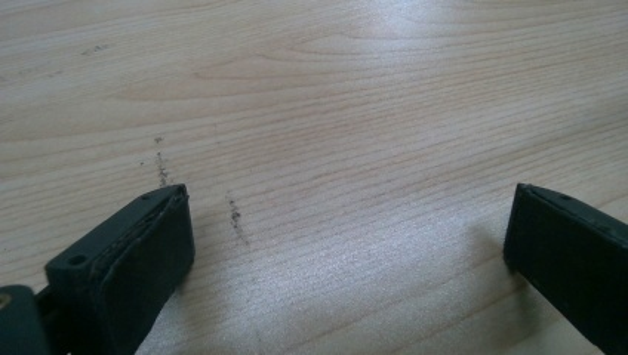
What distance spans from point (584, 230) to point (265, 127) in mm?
96

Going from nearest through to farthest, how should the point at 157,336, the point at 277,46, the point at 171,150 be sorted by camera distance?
the point at 157,336 < the point at 171,150 < the point at 277,46

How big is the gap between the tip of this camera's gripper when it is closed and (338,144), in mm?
20

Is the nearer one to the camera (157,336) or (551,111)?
(157,336)

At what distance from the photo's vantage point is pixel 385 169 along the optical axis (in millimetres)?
114

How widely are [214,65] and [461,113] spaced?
0.102 meters

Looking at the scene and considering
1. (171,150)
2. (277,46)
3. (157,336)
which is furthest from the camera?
(277,46)

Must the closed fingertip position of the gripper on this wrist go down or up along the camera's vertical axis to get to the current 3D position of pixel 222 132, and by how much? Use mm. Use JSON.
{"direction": "up", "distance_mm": 24}

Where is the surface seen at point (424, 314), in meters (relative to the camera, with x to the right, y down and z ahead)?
(0.032, 0.040, 0.094)

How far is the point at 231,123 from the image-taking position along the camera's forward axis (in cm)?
12.1

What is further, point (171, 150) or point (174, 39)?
point (174, 39)

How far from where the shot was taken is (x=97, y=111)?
0.123m

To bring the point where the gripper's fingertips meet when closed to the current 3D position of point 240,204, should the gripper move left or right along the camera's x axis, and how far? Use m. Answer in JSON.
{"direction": "left", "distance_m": 0.034}

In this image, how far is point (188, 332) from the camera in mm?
92

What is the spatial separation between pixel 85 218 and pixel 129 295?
6.1 cm

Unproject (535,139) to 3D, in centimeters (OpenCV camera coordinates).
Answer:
(8.4, -1.4, 12.1)

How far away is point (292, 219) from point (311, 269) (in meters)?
0.017

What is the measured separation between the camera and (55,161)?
0.375ft

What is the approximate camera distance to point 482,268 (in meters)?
0.100

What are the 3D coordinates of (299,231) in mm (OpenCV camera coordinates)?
(-5, 17, 104)

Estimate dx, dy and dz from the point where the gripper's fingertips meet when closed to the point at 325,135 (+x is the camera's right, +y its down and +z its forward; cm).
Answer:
(-0.6, -2.3, 0.6)

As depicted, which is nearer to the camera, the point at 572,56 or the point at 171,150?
the point at 171,150

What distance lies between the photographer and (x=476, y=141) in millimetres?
120

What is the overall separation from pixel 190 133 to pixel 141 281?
0.067m

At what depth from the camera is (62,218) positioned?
4.16 inches

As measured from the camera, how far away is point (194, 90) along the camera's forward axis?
128mm

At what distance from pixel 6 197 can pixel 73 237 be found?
3.0cm
